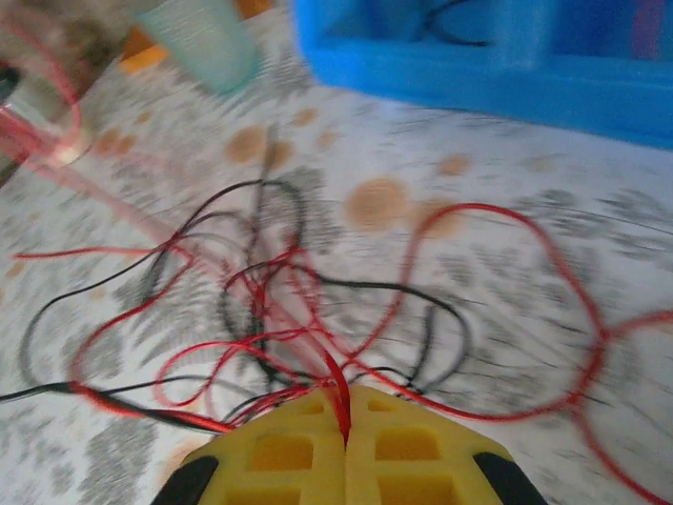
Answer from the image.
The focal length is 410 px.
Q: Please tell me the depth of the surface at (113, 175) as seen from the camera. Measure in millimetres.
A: 417
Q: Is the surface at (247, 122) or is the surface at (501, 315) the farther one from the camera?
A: surface at (247, 122)
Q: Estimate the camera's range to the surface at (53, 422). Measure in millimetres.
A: 289
